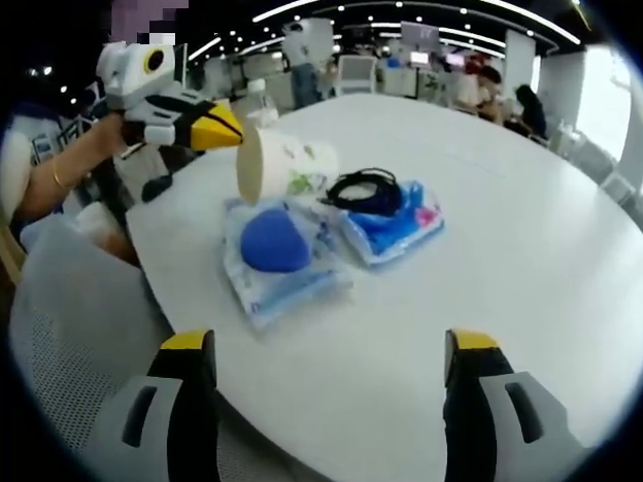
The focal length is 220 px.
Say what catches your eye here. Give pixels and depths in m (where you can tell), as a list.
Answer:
- paper cup [279, 170]: 0.158 m
- black cable [363, 191]
- white table [488, 232]: 0.244 m
- blue-pad packet [274, 255]: 0.240 m

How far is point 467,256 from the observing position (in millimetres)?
222

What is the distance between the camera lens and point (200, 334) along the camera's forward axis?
0.303 feet

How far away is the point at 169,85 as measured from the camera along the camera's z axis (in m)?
0.151

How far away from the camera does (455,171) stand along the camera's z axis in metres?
0.357

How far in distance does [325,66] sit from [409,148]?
2885 mm

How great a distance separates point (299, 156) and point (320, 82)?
3201 millimetres

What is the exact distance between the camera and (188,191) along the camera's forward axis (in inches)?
15.84

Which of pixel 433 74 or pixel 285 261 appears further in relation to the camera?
pixel 433 74

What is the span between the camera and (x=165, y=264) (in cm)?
26.3

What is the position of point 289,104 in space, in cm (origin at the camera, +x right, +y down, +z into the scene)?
(-65.0, -264.9, 363.0)

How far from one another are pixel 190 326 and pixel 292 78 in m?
3.604

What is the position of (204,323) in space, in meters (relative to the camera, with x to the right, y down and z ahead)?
(-0.126, 0.089, 0.199)

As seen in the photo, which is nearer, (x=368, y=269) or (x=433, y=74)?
(x=368, y=269)

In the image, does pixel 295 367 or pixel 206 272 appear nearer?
pixel 295 367

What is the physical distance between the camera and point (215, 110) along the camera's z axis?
0.167m

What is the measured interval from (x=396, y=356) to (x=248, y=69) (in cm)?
508.2

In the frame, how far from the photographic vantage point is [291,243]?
0.252 meters
